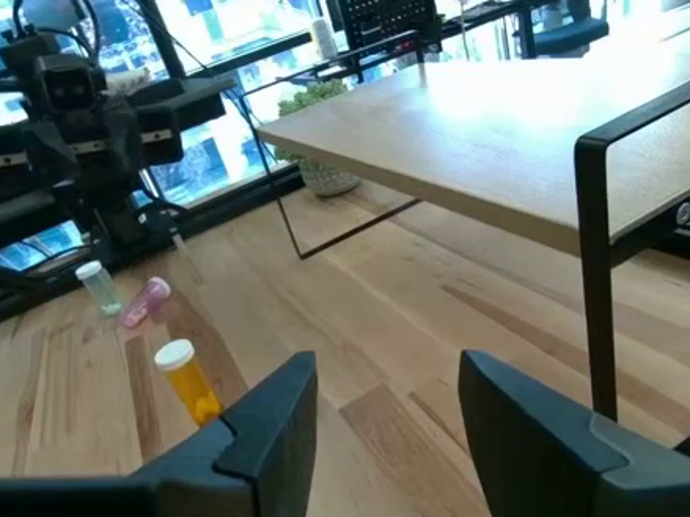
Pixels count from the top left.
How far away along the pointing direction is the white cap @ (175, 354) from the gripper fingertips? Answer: 21.1 centimetres
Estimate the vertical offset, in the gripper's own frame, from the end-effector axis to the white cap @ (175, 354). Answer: 11.1 centimetres down
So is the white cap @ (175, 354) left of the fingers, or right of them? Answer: Left
